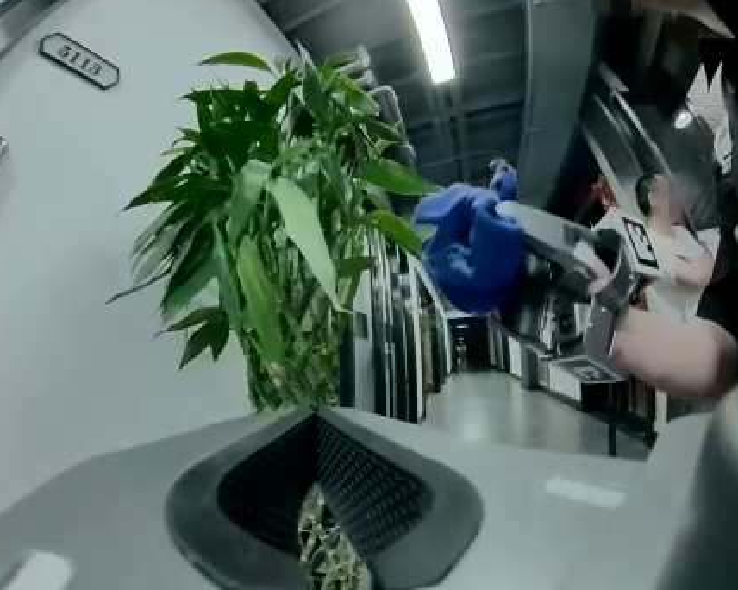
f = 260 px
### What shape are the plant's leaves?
The leaves are long and narrow with pointed tips.

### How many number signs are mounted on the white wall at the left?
One sign

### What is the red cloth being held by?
The cloth is blue, not red; a gripper holds it.

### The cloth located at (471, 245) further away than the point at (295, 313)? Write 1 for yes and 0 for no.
0

